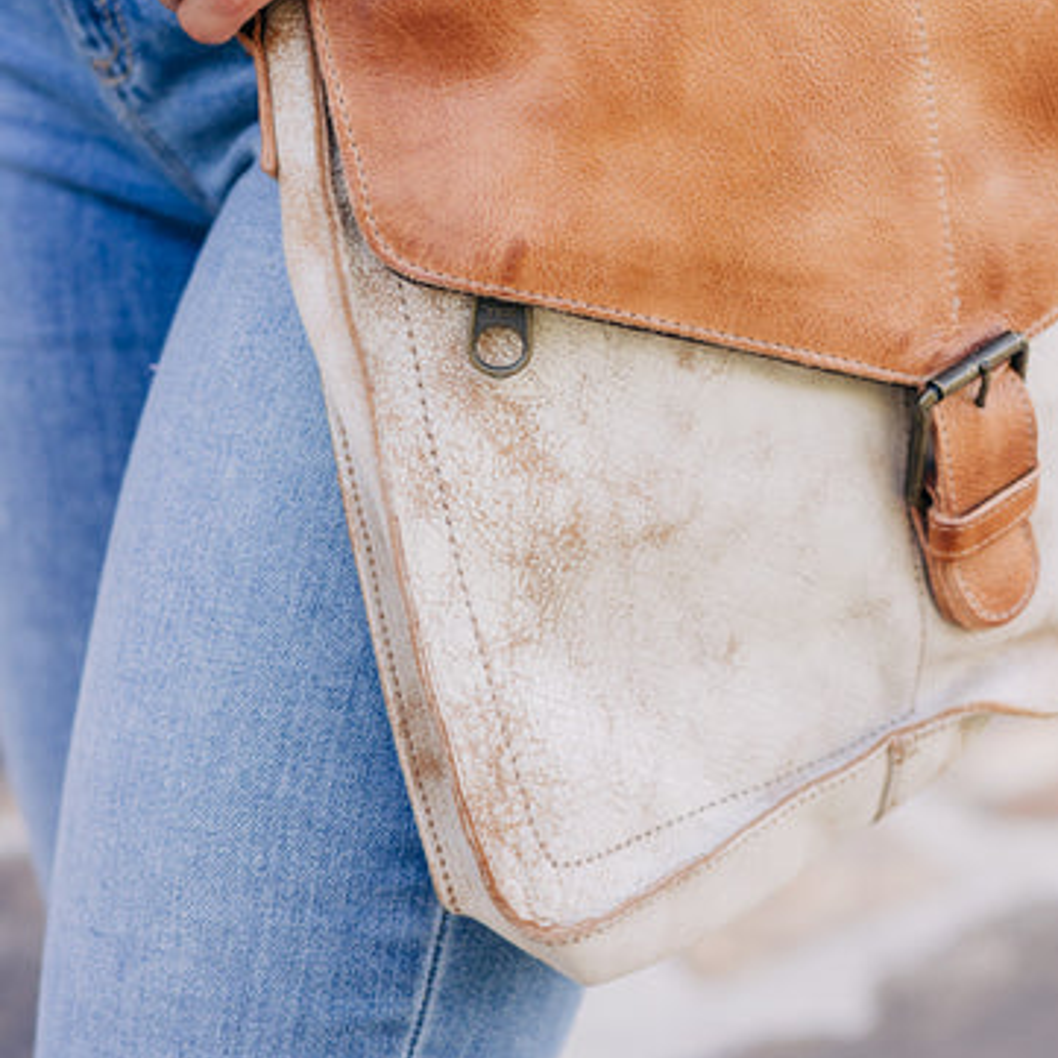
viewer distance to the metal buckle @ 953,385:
106.5 cm
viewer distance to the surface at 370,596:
98.2 cm
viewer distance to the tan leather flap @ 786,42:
102.5 cm
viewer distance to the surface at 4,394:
120.3 cm
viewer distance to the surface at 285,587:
100.7 cm
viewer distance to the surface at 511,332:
98.8 cm
